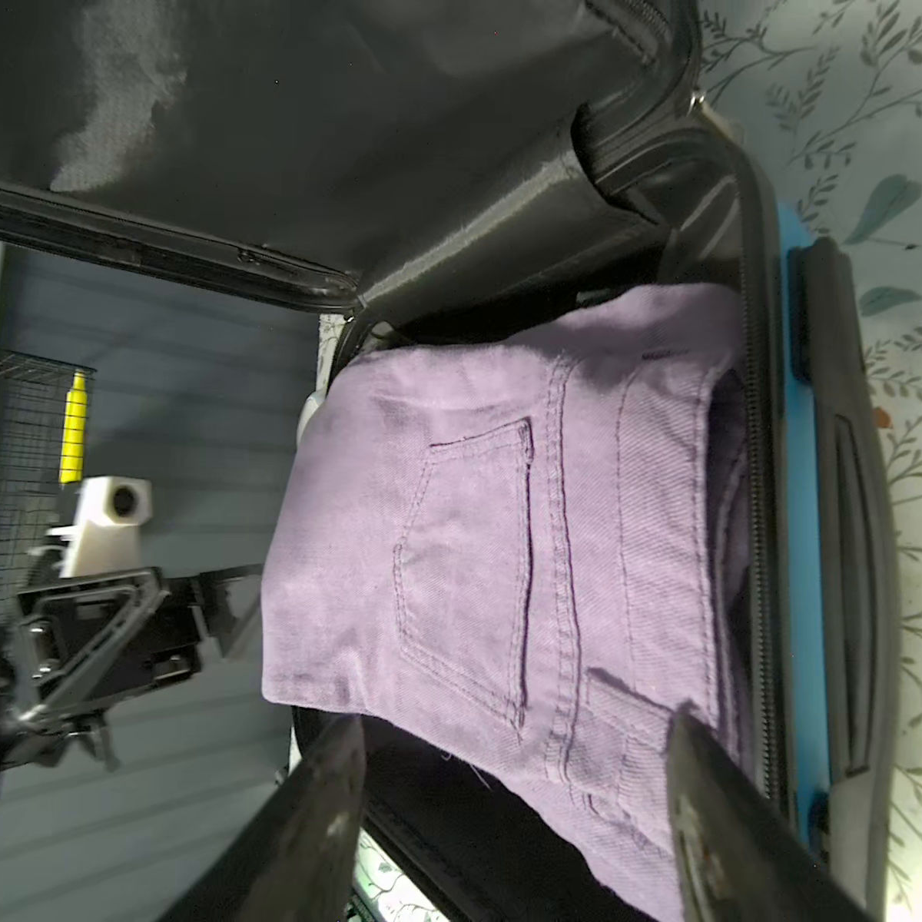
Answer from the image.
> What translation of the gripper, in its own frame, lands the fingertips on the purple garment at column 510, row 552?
0.1 cm to the left / 6.4 cm down / 13.8 cm forward
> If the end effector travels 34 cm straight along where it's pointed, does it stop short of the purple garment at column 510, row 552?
nope
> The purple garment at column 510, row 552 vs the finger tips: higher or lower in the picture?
higher
